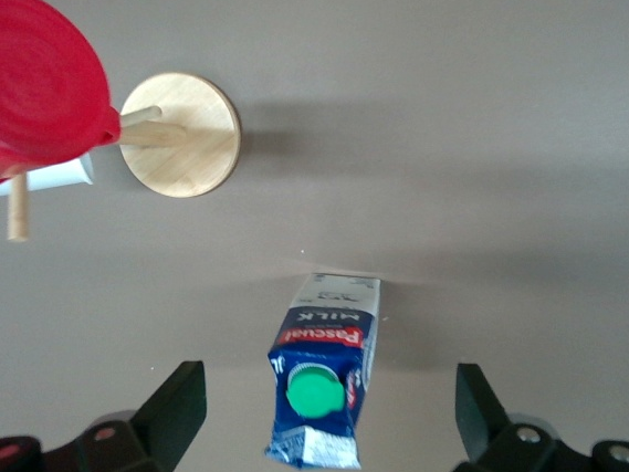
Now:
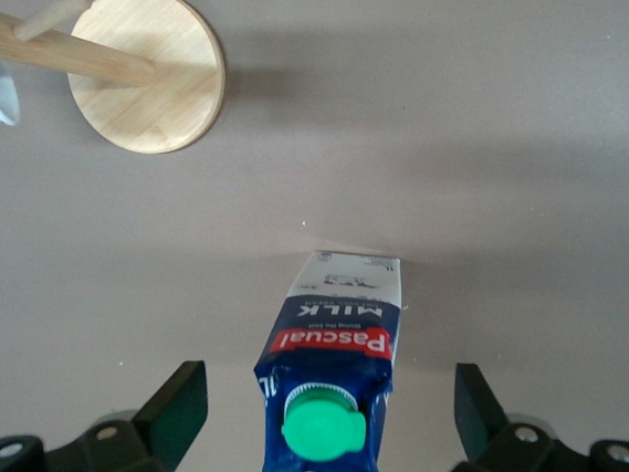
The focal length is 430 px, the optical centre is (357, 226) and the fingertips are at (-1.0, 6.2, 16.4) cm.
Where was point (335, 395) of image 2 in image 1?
[323, 371]
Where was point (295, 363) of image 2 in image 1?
[296, 351]
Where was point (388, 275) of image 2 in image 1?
[368, 292]
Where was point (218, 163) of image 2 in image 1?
[234, 204]
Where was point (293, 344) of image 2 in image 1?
[294, 338]
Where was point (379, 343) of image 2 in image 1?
[354, 337]
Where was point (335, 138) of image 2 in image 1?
[327, 185]
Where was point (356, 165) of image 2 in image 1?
[344, 205]
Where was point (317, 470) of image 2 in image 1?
[311, 424]
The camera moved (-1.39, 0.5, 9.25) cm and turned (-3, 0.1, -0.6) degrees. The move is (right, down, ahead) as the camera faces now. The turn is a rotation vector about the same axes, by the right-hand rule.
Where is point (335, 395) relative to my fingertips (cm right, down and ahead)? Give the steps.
Same point in image 1: (323, 371)
Lens distortion: small
Corrected for the turn = (323, 371) rotated by (3, -0.1, 0.6) degrees = (321, 346)
Parallax in y = 346 - 395 = -49 px
Pixels from centre = 346 - 226 = 120 px
Depth = (focal length × move down - pixels from centre × move ahead) / parallax = (430 × 0.5 - 120 × 9.25) / (-49) = (215 - 1110) / (-49) = -895 / (-49) = 18.3 cm
Right of the camera = (x - centre x) × depth / focal length = (335 - 357) × 18.3 / 430 = -0.9 cm
Down from the camera = (y - centre y) × depth / focal length = (395 - 226) × 18.3 / 430 = 7.2 cm
From the fingertips = (right, down, depth) - fingertips = (-0.9, 7.2, 18.3) - (-1.0, 6.2, 16.4) = (0.1, 1.0, 1.9) cm
Between the fingers? no
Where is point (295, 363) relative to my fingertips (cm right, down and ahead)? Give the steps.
Same point in image 1: (296, 351)
Lens distortion: small
Corrected for the turn = (296, 351) rotated by (3, -0.1, 0.6) degrees = (295, 326)
Parallax in y = 326 - 363 = -37 px
Pixels from centre = 326 - 226 = 100 px
Depth = (focal length × move down - pixels from centre × move ahead) / parallax = (430 × 0.5 - 100 × 9.25) / (-37) = (215 - 925) / (-37) = -710 / (-37) = 19.2 cm
Right of the camera = (x - centre x) × depth / focal length = (295 - 357) × 19.2 / 430 = -2.8 cm
Down from the camera = (y - centre y) × depth / focal length = (363 - 226) × 19.2 / 430 = 6.1 cm
From the fingertips = (right, down, depth) - fingertips = (-2.8, 6.1, 19.2) - (-1.0, 6.2, 16.4) = (-1.8, -0.1, 2.8) cm
Between the fingers? no
